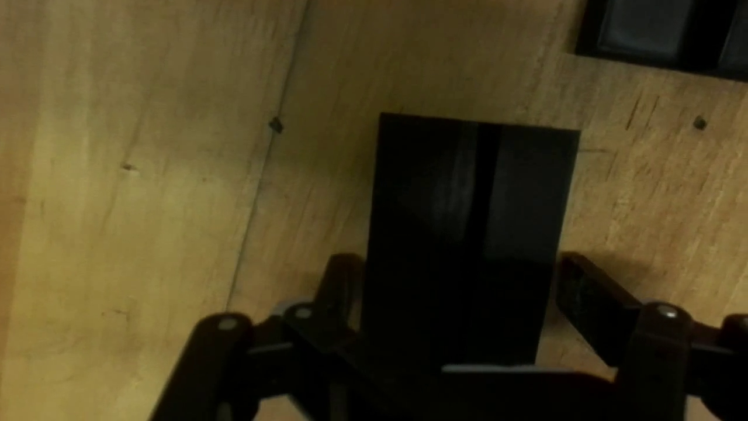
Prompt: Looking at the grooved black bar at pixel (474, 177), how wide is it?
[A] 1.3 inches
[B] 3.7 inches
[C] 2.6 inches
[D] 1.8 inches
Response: C

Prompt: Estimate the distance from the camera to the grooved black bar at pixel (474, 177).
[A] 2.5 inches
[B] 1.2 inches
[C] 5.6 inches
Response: C

